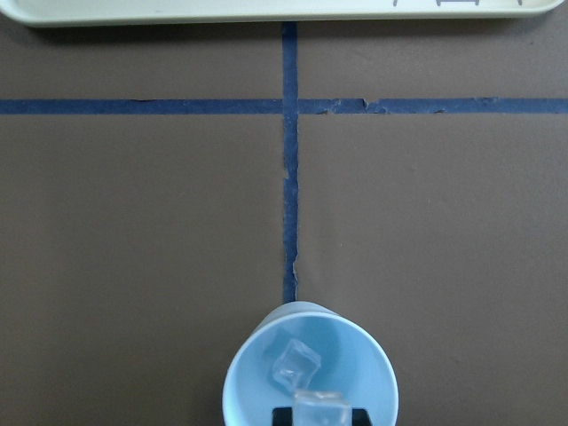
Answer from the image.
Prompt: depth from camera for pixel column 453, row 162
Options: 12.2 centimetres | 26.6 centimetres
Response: 26.6 centimetres

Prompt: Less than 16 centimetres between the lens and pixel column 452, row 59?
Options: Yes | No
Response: No

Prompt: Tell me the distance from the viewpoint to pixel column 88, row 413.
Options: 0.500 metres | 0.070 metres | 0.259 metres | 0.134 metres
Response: 0.259 metres

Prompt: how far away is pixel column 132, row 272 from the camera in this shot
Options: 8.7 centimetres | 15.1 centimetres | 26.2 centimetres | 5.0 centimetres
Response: 26.2 centimetres

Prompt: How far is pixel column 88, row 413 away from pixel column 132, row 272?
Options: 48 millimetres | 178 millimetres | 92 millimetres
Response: 92 millimetres

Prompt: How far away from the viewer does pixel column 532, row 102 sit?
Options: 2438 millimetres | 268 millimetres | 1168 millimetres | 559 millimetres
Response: 268 millimetres

